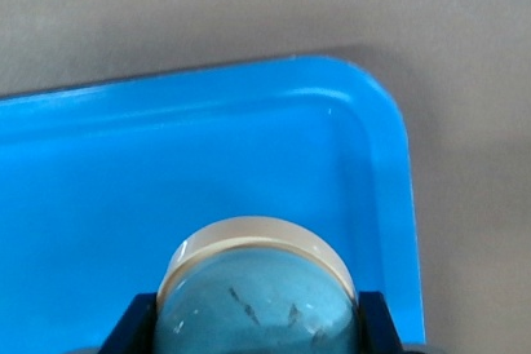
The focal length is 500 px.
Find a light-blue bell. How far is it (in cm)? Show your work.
Position in the image: (256, 304)
Endpoints: (155, 328), (359, 328)
Size in the image = 359 - 155 = 204 px
Physical size ~ 5.3 cm
Distance from the camera = focal length * physical size / size in the image = 500 * 5.3 / 204 = 13.0 cm
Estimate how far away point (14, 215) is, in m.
0.244
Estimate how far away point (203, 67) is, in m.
0.218
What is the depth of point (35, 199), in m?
0.240
